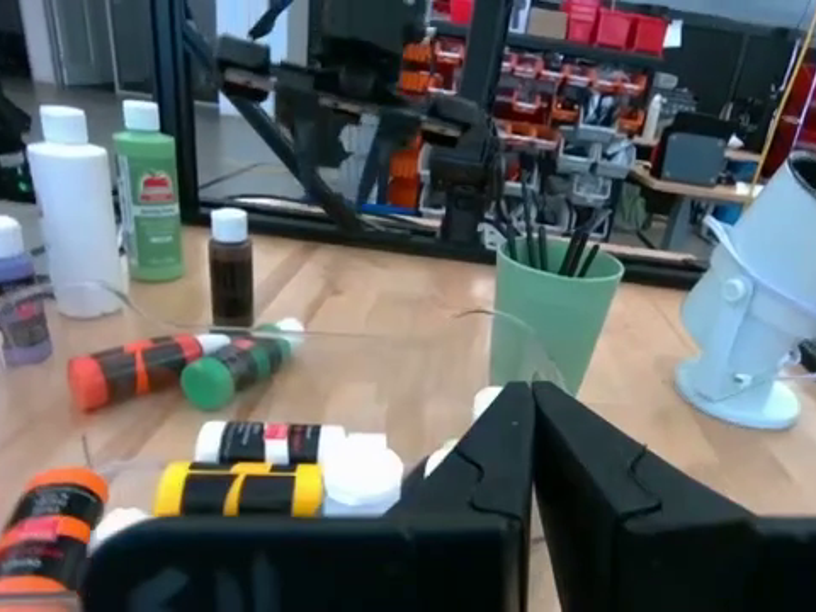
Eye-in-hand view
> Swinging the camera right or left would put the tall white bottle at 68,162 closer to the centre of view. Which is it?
Left.
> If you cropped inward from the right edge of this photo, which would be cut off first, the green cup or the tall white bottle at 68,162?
The green cup.
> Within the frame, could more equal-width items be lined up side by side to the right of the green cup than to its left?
No.
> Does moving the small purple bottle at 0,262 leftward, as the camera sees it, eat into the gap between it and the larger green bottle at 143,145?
No.
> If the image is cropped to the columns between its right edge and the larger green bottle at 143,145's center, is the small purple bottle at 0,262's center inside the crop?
No.
